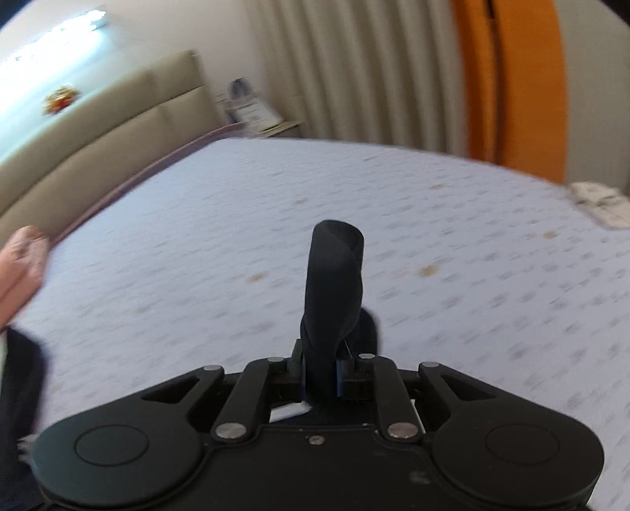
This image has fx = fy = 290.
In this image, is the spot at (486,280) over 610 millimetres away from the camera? nope
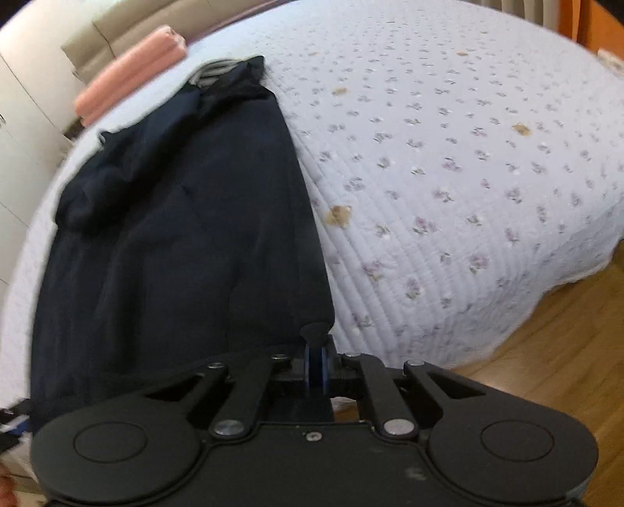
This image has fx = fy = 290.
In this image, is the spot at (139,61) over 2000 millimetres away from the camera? nope
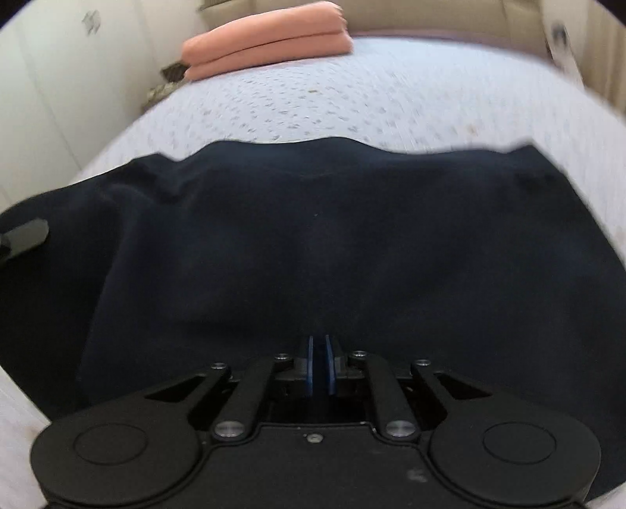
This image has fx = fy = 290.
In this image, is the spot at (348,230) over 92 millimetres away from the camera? yep
